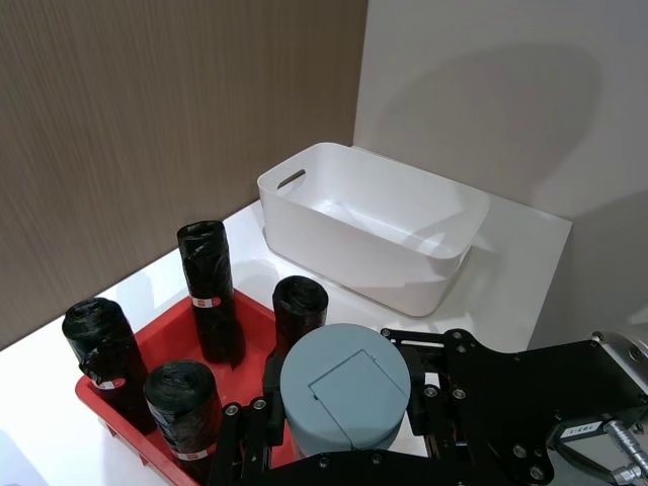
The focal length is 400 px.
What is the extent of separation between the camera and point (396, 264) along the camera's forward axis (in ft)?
1.581

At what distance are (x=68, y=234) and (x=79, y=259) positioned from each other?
40 millimetres

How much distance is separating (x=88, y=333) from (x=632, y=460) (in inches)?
13.50

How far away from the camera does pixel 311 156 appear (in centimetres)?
65.9

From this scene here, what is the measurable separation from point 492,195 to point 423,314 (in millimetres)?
400

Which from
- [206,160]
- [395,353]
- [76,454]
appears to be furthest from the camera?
[206,160]

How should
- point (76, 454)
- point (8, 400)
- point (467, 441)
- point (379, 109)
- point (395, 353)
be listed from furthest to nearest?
point (379, 109), point (8, 400), point (76, 454), point (395, 353), point (467, 441)

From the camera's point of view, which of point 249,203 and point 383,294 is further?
point 249,203

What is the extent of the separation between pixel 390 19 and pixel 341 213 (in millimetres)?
393

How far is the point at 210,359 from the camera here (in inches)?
17.43

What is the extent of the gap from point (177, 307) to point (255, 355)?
0.106 metres

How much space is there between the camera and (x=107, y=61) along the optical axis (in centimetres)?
42.5

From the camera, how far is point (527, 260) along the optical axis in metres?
0.633

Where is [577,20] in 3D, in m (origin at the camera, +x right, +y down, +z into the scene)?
(0.384, -0.331, 0.603)

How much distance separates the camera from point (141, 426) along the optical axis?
37.1 centimetres

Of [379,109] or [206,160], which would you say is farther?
[379,109]

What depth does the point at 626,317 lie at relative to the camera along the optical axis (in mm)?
768

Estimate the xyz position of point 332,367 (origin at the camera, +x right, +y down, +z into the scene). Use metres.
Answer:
(0.003, 0.052, 0.161)

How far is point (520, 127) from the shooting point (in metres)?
0.716

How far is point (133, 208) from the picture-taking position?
523mm

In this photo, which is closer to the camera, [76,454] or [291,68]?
[76,454]

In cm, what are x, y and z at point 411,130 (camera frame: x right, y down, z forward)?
(18.1, -22.7, 84.2)

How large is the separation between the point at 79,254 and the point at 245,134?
0.981 ft
